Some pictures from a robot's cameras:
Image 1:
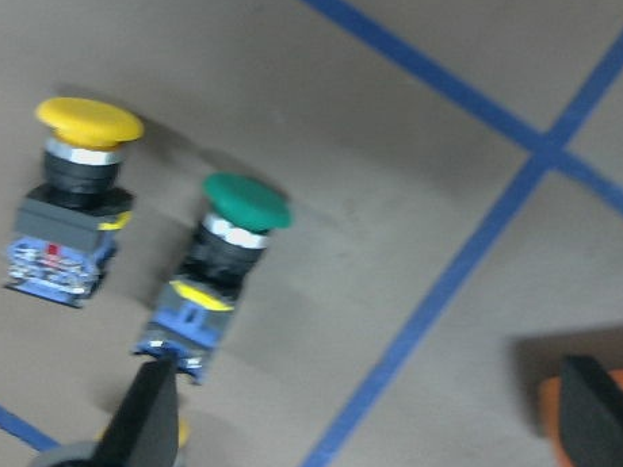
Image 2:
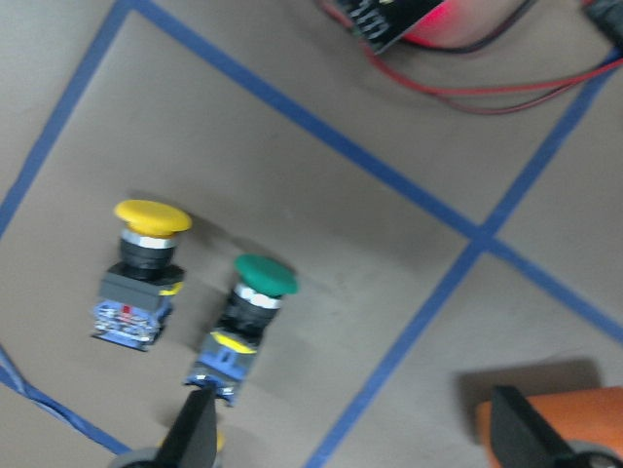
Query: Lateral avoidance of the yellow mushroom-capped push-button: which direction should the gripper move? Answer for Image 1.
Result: right
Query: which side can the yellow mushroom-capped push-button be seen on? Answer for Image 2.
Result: left
